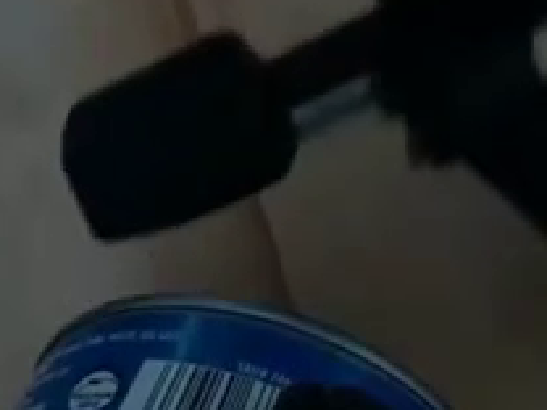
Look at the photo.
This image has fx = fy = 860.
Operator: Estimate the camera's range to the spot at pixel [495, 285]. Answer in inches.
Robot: I'd estimate 8.5 inches.
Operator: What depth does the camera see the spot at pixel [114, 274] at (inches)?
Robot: I'd say 8.3 inches.
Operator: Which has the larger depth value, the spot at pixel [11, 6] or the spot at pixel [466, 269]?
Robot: Probably the spot at pixel [11, 6].
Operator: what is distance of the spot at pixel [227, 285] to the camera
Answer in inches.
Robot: The camera is 8.3 inches from the spot at pixel [227, 285].
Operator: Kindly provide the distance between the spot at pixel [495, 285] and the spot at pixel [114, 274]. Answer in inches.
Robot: Estimated: 3.8 inches.
